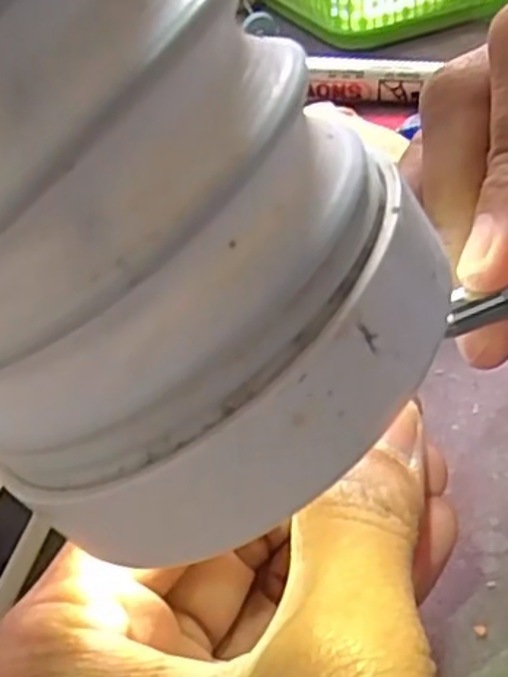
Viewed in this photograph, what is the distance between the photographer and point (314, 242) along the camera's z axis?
8.9cm

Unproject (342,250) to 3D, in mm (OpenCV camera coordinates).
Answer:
(9, -9, 91)

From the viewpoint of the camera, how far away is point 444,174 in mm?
157

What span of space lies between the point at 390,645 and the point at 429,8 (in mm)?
349

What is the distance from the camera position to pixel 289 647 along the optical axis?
0.10 m

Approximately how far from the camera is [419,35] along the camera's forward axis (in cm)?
39.4

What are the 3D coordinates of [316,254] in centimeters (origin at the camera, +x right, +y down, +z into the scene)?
(0.6, -0.9, 8.9)

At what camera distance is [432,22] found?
1.293 feet

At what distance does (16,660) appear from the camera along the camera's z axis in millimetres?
117

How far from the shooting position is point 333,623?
10.3 centimetres

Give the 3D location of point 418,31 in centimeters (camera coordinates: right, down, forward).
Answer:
(7.5, -14.0, 39.3)

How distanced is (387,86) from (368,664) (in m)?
0.28

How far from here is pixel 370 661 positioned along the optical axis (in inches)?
3.86

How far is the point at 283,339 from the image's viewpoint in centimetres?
8.7
